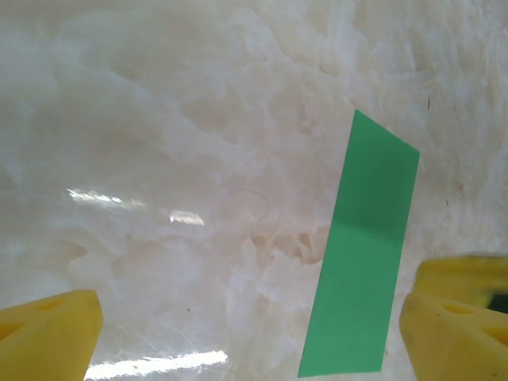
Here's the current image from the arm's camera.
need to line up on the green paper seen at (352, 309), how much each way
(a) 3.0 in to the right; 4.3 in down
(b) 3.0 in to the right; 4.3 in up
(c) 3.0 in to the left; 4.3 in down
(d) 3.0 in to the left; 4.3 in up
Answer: (a) 3.0 in to the right; 4.3 in down
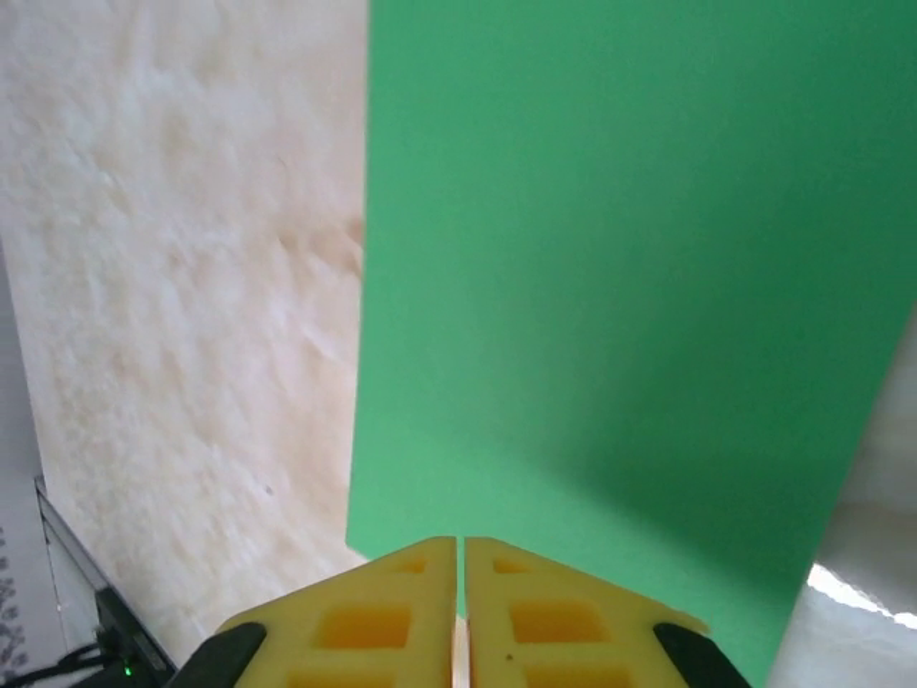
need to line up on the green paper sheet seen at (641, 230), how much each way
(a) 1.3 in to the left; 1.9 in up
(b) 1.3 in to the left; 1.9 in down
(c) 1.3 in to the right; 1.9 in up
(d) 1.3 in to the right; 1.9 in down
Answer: (c) 1.3 in to the right; 1.9 in up
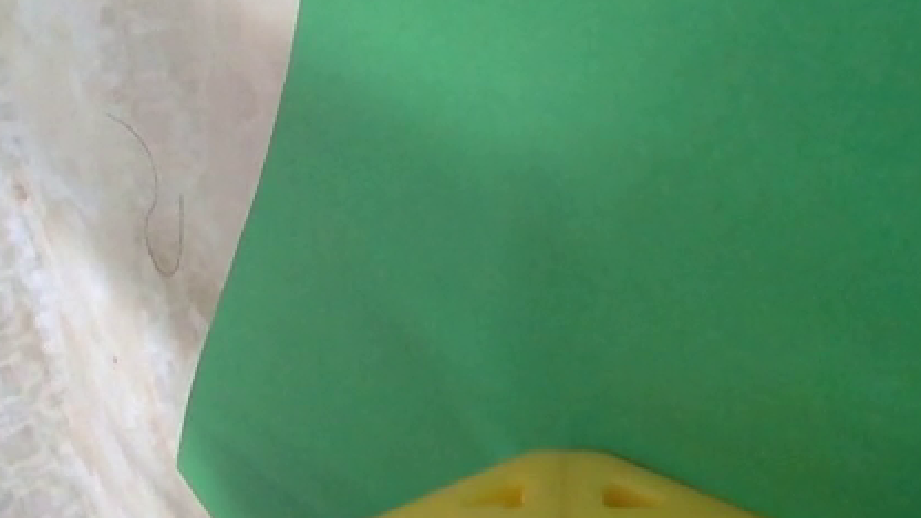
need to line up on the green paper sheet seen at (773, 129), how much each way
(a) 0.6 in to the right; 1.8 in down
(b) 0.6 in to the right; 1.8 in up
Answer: (b) 0.6 in to the right; 1.8 in up
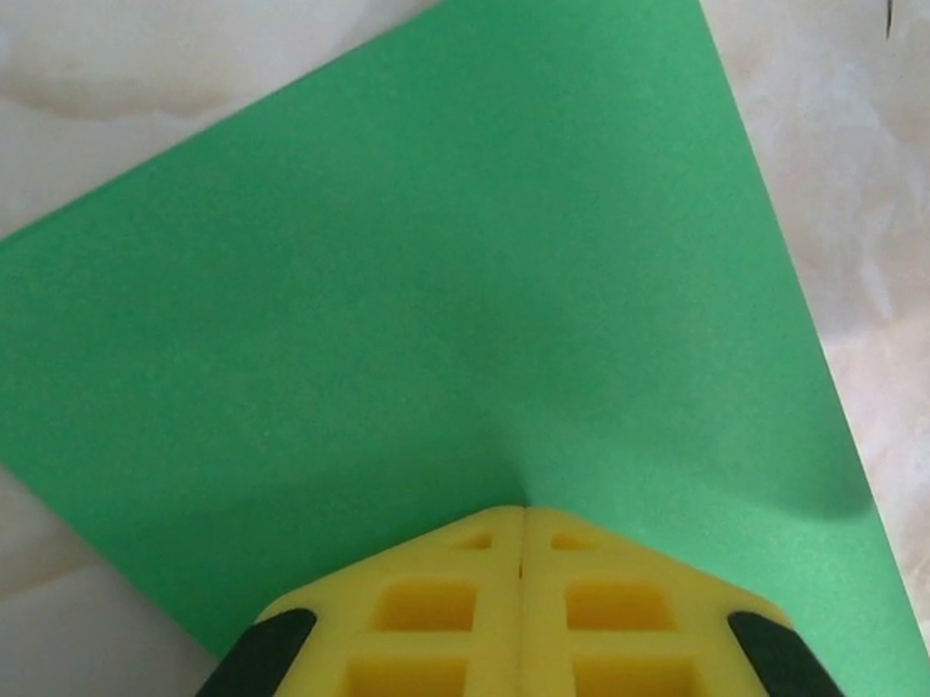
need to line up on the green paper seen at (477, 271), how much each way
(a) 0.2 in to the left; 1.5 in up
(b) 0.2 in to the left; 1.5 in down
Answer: (a) 0.2 in to the left; 1.5 in up
